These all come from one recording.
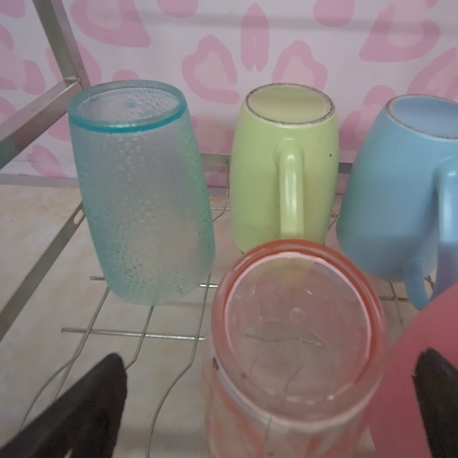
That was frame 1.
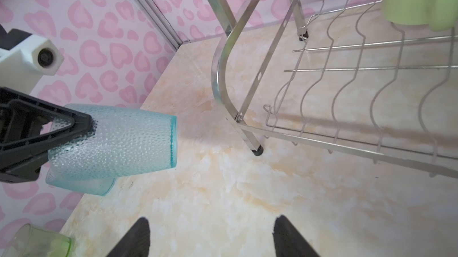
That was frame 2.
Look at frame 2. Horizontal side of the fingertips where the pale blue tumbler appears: left
